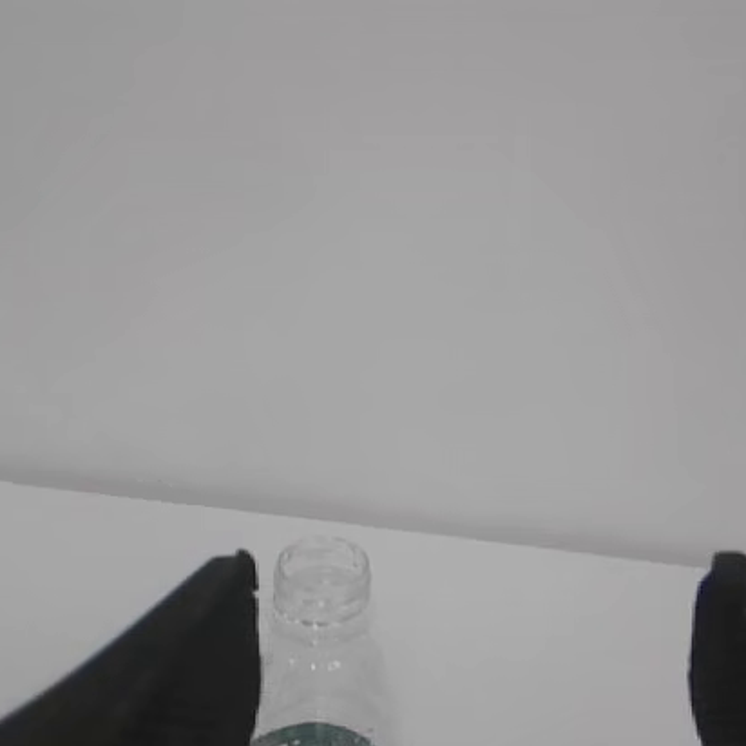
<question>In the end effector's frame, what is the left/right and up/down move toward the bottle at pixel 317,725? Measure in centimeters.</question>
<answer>4.7 cm left and 13.6 cm down</answer>
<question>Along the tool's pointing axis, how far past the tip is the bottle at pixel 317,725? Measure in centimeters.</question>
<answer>11.6 cm</answer>
